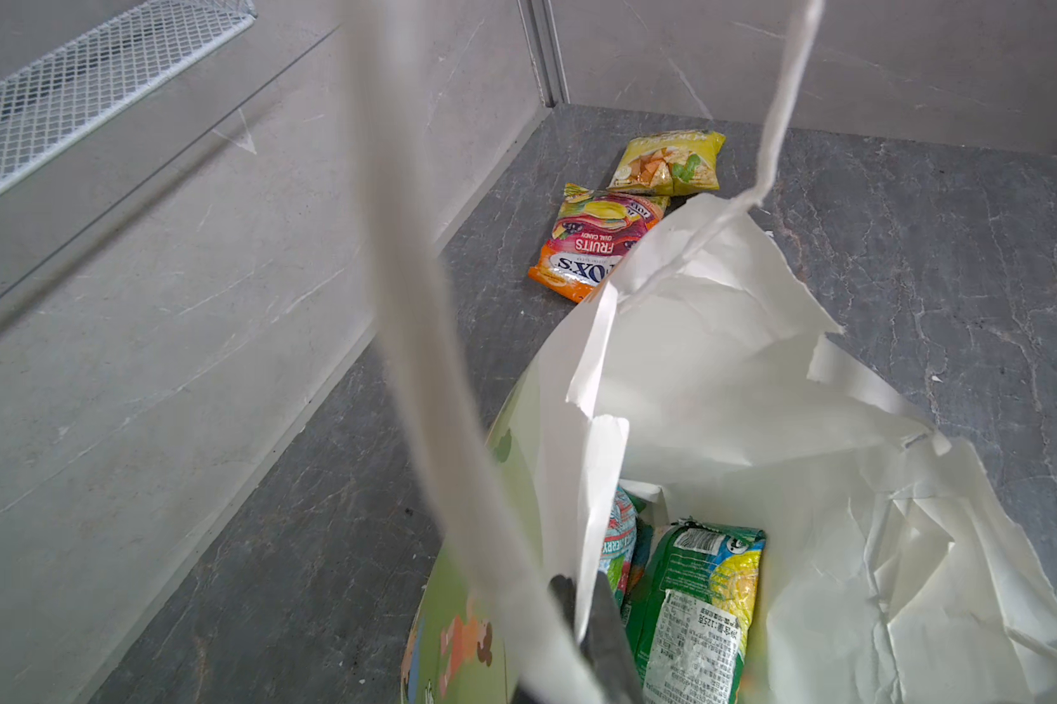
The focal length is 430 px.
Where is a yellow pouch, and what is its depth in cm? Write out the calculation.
Location: (666, 165)
Edge pixels: (619, 163), (715, 163)
Apparent span = 715 - 619 = 96 px
Real span ≈ 11.3 cm
Distance from the camera = focal length × real span / apparent span = 430 × 11.3 / 96 = 50.6 cm
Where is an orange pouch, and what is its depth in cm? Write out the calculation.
Location: (603, 223)
Edge pixels: (572, 299), (618, 192)
Apparent span = √((618 - 572)² + (299 - 192)²) = 116 px
Real span ≈ 13.6 cm
Distance from the camera = focal length × real span / apparent span = 430 × 13.6 / 116 = 50.4 cm
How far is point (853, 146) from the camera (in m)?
0.519
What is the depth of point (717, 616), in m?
0.220
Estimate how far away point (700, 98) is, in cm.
64.2
